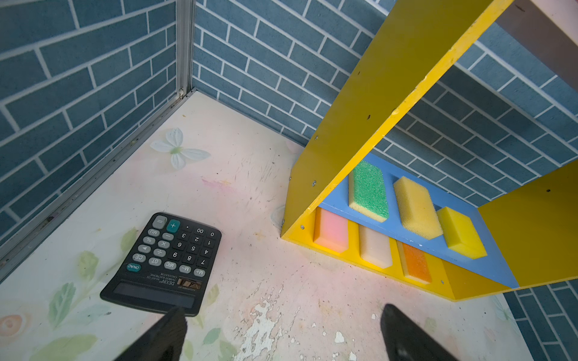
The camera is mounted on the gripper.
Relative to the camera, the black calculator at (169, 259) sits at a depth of 0.311 metres.
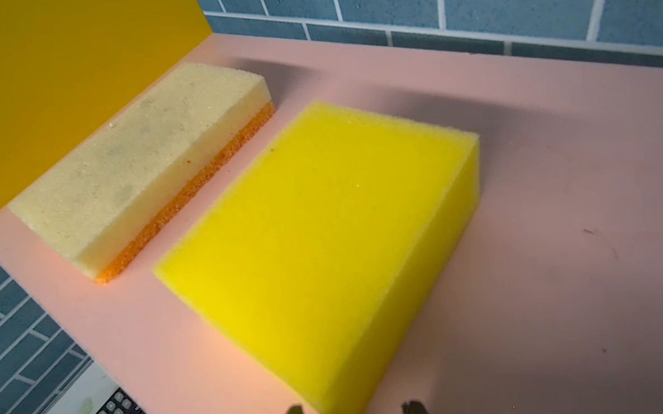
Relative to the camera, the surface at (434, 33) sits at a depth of 0.363 metres.
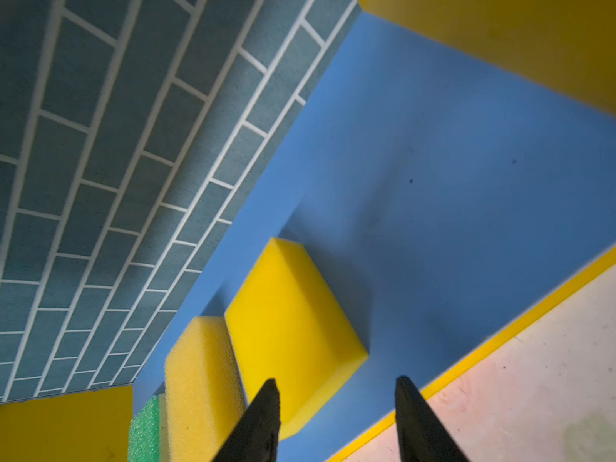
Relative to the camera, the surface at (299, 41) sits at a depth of 0.304 metres.
